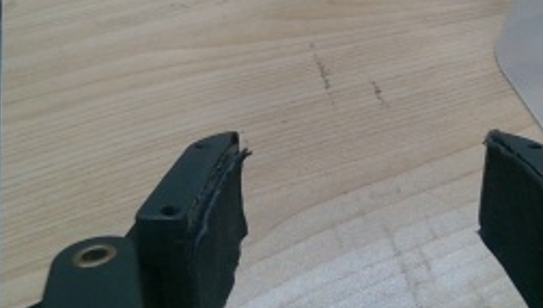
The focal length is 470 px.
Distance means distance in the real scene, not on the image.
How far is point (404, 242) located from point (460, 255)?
2.1 cm

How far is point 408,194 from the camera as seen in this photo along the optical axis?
0.185m

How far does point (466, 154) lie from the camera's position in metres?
0.190

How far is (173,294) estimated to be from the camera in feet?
0.245

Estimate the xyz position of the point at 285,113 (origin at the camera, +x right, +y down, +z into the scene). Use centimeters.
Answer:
(0.7, -1.9, 21.3)

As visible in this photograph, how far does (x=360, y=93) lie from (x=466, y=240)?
8.0 centimetres

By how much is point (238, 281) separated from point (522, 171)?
0.121m

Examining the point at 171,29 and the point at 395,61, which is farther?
the point at 171,29

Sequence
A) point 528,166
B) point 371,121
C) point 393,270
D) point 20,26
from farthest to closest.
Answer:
point 20,26 > point 371,121 > point 393,270 > point 528,166

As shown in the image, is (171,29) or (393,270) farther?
(171,29)

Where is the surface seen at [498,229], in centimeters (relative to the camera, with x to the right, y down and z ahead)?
(4.7, 1.5, 9.2)

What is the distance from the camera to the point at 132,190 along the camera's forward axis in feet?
0.668

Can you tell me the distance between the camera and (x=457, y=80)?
0.685ft

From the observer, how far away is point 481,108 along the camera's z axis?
200mm

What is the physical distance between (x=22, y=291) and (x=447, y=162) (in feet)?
0.569

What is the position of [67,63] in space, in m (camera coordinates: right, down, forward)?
(-0.102, -0.046, 0.245)

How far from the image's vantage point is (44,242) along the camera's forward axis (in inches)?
7.74

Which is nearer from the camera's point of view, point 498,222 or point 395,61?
point 498,222

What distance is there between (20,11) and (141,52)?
3.23 inches

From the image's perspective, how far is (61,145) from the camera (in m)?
0.220

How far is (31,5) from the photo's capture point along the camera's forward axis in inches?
10.66

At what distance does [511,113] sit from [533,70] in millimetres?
21

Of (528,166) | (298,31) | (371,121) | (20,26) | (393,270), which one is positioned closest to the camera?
(528,166)
